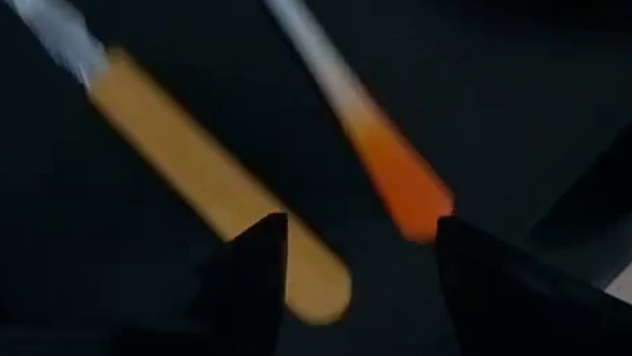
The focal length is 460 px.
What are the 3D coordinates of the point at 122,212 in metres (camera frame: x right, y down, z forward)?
(-0.053, 0.009, 0.126)

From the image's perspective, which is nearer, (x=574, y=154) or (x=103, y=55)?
(x=103, y=55)

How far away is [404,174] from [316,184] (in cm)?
2.5

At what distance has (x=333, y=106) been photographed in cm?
12.8

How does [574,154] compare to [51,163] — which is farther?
[574,154]

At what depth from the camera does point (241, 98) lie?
0.411ft

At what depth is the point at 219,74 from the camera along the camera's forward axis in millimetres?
123

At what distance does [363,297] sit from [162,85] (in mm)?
86

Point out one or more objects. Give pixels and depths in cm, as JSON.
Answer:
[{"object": "spoon", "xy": [366, 157], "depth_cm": 12.9}, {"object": "fork", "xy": [212, 191], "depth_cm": 12.2}]

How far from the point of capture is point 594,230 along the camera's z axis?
0.452 feet

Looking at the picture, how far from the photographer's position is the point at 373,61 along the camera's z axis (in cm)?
12.9

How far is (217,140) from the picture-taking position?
12.7 centimetres

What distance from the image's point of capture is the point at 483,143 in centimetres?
14.0

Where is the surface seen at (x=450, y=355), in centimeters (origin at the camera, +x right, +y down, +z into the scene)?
(4.5, 5.9, 15.3)

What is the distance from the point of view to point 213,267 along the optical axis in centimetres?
7.7

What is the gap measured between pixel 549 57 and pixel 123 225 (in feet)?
0.444

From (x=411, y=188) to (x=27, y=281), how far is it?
108 mm
